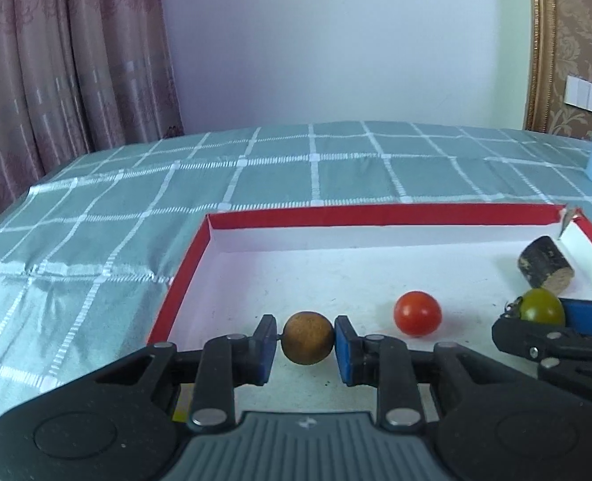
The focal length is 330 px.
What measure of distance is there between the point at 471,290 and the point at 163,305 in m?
0.194

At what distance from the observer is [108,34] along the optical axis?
31.11 inches

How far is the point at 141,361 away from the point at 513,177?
1.397 feet

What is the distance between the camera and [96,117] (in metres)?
0.781

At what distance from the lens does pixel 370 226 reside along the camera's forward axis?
0.240 meters

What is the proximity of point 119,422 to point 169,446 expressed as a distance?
0.013 meters

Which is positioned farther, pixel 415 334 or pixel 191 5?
pixel 191 5

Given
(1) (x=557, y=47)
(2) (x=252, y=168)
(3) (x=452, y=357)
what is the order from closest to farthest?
(3) (x=452, y=357) → (2) (x=252, y=168) → (1) (x=557, y=47)

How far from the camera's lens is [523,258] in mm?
194

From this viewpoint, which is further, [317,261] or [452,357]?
[317,261]

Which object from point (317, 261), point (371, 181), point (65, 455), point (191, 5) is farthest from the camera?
point (191, 5)

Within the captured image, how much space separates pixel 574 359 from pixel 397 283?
13.2 centimetres

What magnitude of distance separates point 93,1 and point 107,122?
38.2cm

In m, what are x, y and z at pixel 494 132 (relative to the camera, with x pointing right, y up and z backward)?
(0.360, 0.198, -0.502)

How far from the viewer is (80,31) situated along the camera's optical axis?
2.057 feet

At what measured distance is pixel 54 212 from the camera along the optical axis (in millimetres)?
350

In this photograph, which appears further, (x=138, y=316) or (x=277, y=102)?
(x=277, y=102)

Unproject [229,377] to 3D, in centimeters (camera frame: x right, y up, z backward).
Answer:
(-1.7, -3.5, -7.8)

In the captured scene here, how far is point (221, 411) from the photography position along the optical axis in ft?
0.206

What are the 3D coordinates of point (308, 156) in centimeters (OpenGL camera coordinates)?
(1.6, 10.5, -40.6)

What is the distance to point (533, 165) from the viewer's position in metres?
0.378

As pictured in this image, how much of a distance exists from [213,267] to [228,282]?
2.0 cm

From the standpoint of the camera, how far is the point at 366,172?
0.362m
